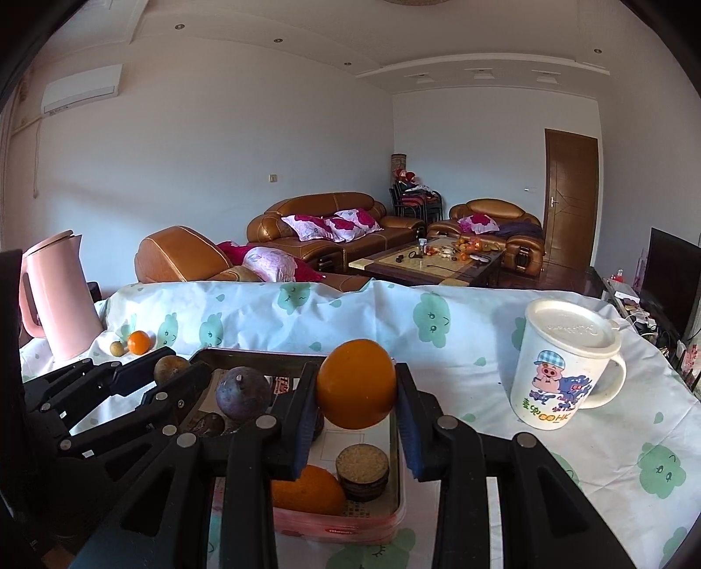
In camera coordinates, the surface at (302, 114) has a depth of 2.691m.
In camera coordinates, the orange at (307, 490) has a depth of 0.126m.
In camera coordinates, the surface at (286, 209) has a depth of 2.654m.
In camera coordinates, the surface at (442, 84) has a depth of 3.140m.
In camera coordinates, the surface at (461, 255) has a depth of 1.839m.
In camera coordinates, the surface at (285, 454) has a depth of 0.065m.
